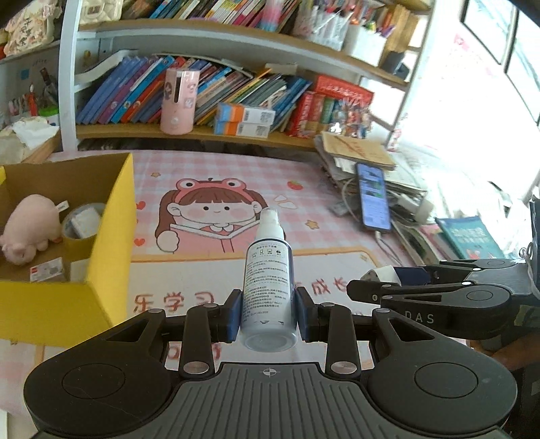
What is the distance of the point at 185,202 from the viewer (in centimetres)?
42.0

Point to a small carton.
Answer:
(47, 270)

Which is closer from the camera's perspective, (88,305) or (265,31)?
(88,305)

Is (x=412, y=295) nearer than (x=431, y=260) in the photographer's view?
Yes

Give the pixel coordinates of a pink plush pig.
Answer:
(28, 226)

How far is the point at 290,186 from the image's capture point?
0.556m

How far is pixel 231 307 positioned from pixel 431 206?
0.501 metres

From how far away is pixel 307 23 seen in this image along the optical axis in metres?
0.443

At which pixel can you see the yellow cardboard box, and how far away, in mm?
[111,216], 206 mm

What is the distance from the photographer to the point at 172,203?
1.350 feet

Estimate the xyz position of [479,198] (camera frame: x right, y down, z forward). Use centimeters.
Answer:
(120.3, -20.3, 107.5)

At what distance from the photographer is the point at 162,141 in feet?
1.974

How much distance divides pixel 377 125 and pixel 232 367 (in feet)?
2.882

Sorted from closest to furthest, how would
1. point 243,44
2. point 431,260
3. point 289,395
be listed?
point 289,395
point 431,260
point 243,44

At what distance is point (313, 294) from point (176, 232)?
0.717 feet

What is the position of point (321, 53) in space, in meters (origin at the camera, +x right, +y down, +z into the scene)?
(0.127, -0.452, 0.508)

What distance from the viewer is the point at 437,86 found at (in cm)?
88.1

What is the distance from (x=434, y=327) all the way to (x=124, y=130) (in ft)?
2.305

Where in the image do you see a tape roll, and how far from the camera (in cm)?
(82,222), 27.0 cm

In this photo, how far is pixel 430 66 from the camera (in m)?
0.802

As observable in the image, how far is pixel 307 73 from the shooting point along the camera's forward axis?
680 millimetres
